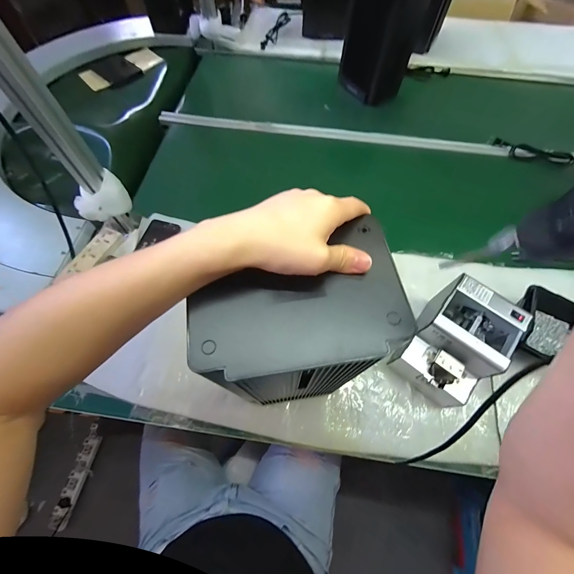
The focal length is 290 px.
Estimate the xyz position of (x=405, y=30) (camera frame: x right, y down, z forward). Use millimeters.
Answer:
(341, -735, 821)

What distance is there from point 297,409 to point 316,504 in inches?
8.06

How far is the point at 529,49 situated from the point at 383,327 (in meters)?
1.589

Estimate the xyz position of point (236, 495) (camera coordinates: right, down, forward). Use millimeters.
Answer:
(-100, 412, 568)

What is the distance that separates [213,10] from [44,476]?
1968 millimetres

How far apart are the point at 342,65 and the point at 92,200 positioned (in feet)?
3.030

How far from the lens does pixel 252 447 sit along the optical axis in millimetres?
693

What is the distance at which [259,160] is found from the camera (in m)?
0.919

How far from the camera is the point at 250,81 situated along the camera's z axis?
3.492 feet

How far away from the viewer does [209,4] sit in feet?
3.325

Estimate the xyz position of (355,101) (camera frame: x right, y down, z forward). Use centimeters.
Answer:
(23.7, -64.4, 99.3)

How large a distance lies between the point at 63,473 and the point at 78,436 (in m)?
0.144

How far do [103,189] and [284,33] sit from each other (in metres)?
1.102

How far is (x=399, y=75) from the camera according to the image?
95.2 centimetres

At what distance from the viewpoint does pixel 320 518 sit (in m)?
0.567

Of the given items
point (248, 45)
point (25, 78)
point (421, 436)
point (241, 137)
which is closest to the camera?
point (25, 78)

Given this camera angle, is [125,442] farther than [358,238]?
Yes

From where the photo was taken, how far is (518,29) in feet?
4.052

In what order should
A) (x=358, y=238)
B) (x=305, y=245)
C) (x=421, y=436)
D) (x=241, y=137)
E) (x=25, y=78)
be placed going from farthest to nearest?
(x=241, y=137) → (x=421, y=436) → (x=25, y=78) → (x=358, y=238) → (x=305, y=245)

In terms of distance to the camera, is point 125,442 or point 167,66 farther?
point 125,442

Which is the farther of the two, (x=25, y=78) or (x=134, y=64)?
(x=134, y=64)

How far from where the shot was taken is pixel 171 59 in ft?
3.667

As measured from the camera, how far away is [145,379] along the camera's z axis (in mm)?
569
